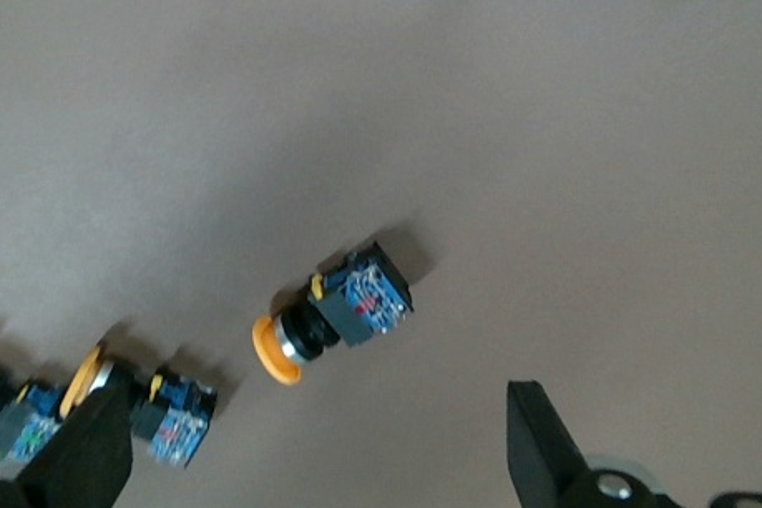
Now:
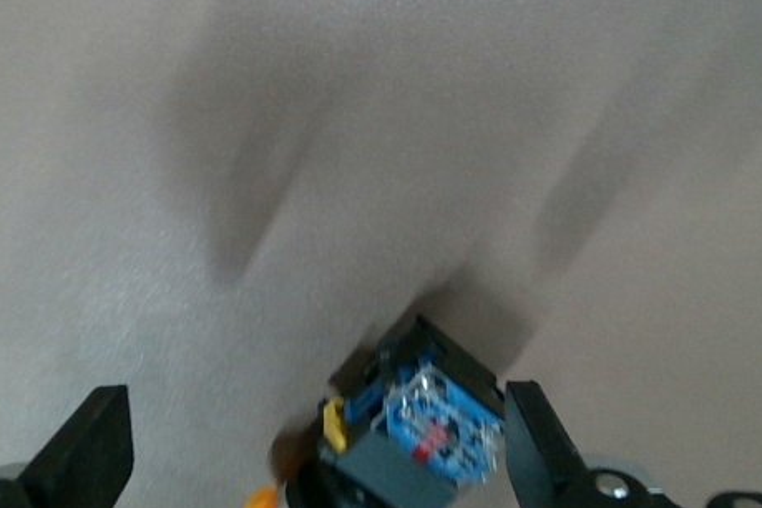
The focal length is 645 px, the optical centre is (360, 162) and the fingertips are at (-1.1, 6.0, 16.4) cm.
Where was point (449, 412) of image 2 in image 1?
[379, 291]
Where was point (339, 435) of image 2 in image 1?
[319, 292]
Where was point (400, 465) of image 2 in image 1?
[348, 313]
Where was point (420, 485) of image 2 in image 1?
[355, 326]
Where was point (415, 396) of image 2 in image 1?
[364, 279]
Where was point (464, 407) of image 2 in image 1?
[387, 290]
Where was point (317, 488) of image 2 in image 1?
[300, 317]
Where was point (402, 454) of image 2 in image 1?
[350, 307]
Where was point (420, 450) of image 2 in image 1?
[360, 308]
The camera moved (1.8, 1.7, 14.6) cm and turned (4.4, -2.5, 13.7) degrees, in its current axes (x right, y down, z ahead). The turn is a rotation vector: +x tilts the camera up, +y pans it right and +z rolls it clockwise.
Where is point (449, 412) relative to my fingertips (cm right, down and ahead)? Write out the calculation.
Same point in image 1: (379, 291)
Lens distortion: small
Corrected for the turn = (379, 291) rotated by (-4.4, 2.5, -13.7) degrees = (444, 332)
Disparity in y = 332 − 412 = -80 px
Pixels from centre = 332 − 162 = 170 px
Depth = (focal length × move down − pixels from centre × move ahead) ÷ disparity = (645 × 1.7 − 170 × 14.6) ÷ (-80) = (1096.5 − 2482) ÷ (-80) = -1385.5 ÷ (-80) = 17.3 cm
Right of the camera = (x − centre x) × depth ÷ focal length = (449 − 360) × 17.3 ÷ 645 = 2.4 cm
Down from the camera = (y − centre y) × depth ÷ focal length = (412 − 162) × 17.3 ÷ 645 = 6.7 cm
Offset = (right, down, depth) − fingertips = (2.4, 6.7, 17.3) − (-1.1, 6.0, 16.4) = (3.5, 0.7, 0.9) cm
Between the fingers? maybe
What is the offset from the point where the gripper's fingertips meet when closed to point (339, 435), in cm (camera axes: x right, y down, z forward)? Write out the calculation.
Same point in image 1: (319, 292)
Lens distortion: small
Corrected for the turn = (319, 292) rotated by (-4.4, 2.5, -13.7) degrees = (385, 347)
Disparity in y = 347 − 435 = -88 px
Pixels from centre = 347 − 162 = 185 px
Depth = (focal length × move down − pixels from centre × move ahead) ÷ disparity = (645 × 1.7 − 185 × 14.6) ÷ (-88) = (1096.5 − 2701) ÷ (-88) = -1604.5 ÷ (-88) = 18.2 cm
Right of the camera = (x − centre x) × depth ÷ focal length = (339 − 360) × 18.2 ÷ 645 = -0.6 cm
Down from the camera = (y − centre y) × depth ÷ focal length = (435 − 162) × 18.2 ÷ 645 = 7.7 cm
Offset = (right, down, depth) − fingertips = (-0.6, 7.7, 18.2) − (-1.1, 6.0, 16.4) = (0.5, 1.7, 1.8) cm
Between the fingers? no
